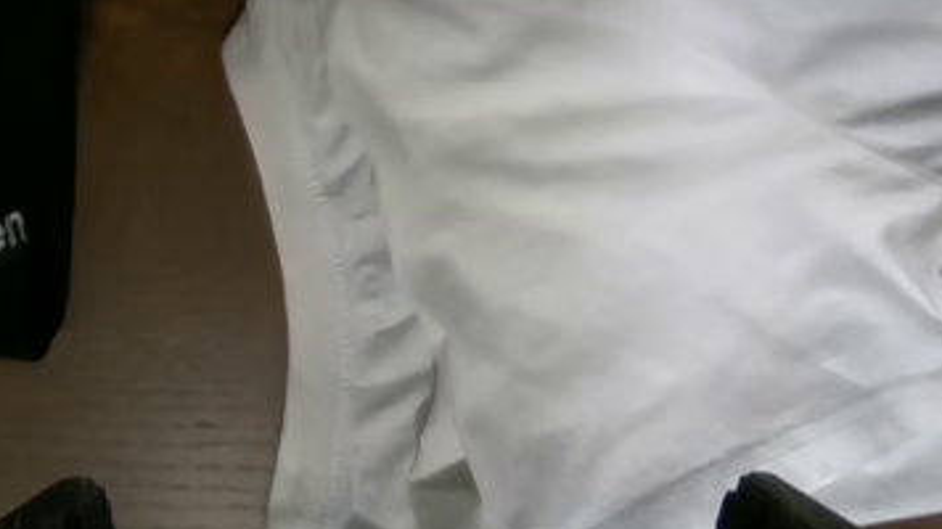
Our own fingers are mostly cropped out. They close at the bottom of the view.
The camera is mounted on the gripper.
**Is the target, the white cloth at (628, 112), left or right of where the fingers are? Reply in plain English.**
Confirmed: right.

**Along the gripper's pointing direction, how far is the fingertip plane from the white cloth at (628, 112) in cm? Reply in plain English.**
Estimated 19.7 cm.

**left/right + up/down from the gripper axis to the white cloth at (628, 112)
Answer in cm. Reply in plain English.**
You'd move 6.9 cm right and 2.1 cm down.

